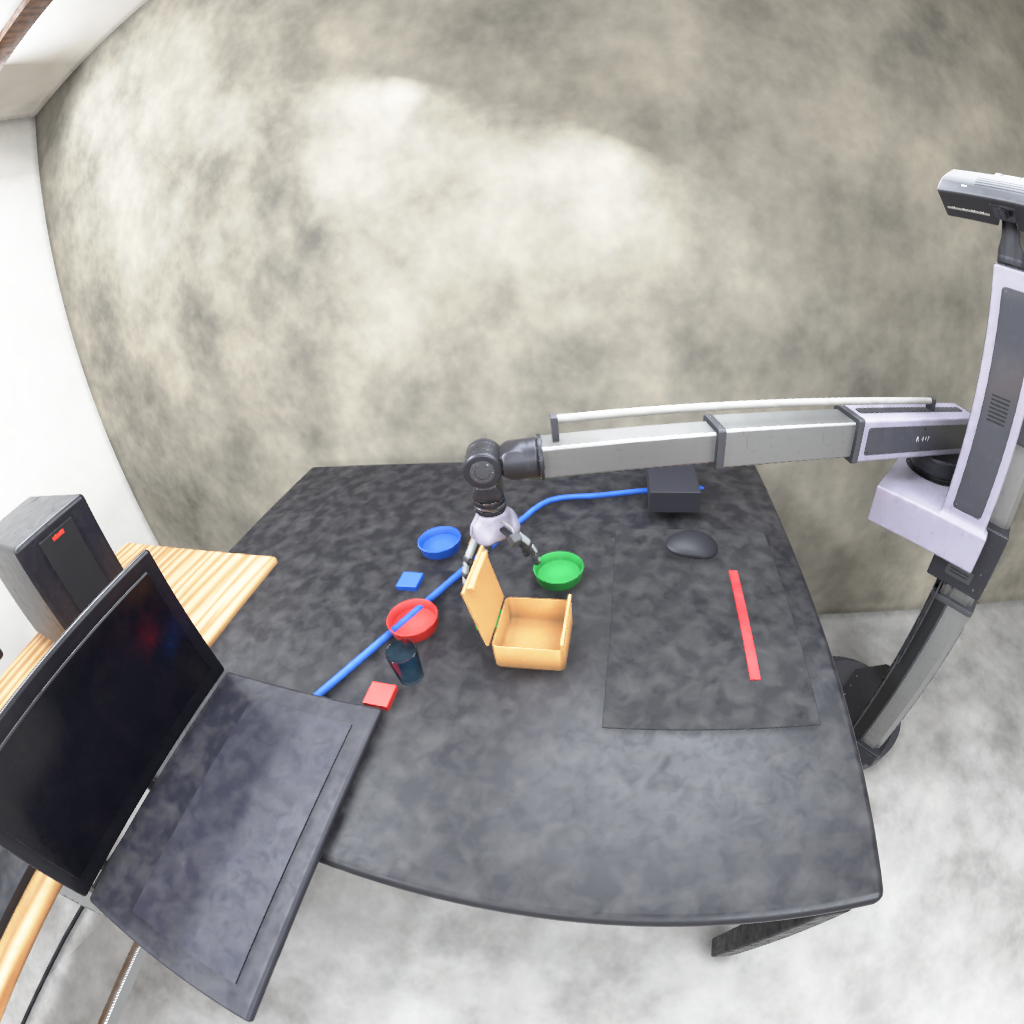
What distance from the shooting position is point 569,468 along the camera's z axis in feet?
2.66

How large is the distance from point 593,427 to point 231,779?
1346 millimetres

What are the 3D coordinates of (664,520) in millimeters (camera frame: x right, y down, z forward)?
(389, 22, 1176)

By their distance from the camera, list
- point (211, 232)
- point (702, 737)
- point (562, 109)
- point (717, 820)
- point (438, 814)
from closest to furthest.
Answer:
point (717, 820), point (438, 814), point (702, 737), point (562, 109), point (211, 232)

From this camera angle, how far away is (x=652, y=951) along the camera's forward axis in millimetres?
826

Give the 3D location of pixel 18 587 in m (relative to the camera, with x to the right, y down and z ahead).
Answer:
(-1.371, 0.210, 0.805)

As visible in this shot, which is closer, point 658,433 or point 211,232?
point 658,433

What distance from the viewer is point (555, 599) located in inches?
35.64

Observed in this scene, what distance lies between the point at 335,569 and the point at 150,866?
837 mm

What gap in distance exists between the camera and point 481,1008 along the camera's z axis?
2.421 feet

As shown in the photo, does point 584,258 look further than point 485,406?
No

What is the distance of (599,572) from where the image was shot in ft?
3.43

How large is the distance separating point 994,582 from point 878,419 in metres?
1.76

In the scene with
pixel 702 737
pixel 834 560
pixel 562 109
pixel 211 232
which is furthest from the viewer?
pixel 834 560

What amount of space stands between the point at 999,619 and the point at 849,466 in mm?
1328

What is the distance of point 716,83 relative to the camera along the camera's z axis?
823mm

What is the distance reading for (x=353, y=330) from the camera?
1452 millimetres

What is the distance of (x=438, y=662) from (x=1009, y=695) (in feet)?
7.26

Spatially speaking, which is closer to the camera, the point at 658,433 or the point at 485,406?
the point at 658,433

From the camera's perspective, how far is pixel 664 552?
3.487 feet

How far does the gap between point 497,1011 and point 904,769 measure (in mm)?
1439

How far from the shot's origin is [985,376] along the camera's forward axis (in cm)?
52.7

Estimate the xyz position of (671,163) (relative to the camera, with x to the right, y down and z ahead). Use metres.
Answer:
(0.427, -0.933, 0.993)
